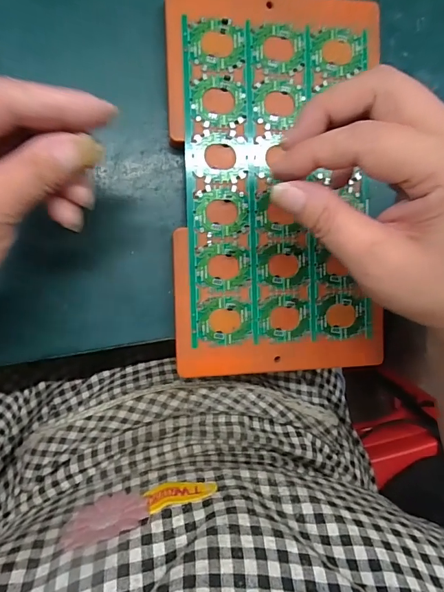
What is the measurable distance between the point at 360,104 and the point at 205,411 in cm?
21.9

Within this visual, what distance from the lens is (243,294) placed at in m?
0.26

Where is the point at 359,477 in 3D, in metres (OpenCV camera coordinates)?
(0.113, 0.149, 0.332)

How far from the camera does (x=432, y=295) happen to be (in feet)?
0.56

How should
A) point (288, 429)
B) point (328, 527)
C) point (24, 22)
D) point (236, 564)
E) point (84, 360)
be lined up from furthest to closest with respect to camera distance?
point (84, 360) > point (288, 429) > point (24, 22) > point (328, 527) > point (236, 564)

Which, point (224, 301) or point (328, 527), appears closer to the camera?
point (328, 527)

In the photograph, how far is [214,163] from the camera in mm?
252

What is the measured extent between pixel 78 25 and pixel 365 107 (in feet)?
0.62

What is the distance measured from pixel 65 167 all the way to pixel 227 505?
0.17 m

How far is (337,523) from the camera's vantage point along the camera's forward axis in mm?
197

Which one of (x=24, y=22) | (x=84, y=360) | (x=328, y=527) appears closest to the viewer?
(x=328, y=527)

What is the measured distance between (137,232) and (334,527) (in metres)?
0.20

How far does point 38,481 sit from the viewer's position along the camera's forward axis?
287mm

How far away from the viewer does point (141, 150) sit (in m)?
0.26

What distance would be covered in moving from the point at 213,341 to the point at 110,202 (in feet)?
0.36

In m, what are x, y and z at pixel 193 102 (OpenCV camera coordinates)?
(-0.018, -0.119, 0.249)

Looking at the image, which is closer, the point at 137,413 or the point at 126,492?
the point at 126,492

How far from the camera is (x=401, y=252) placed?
0.549 ft

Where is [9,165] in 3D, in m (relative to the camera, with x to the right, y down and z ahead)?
(-0.086, -0.053, 0.164)

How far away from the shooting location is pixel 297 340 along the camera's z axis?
10.39 inches

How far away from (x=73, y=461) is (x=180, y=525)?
0.432 feet

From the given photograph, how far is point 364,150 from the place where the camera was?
0.536 feet

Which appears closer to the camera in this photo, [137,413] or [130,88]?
[130,88]
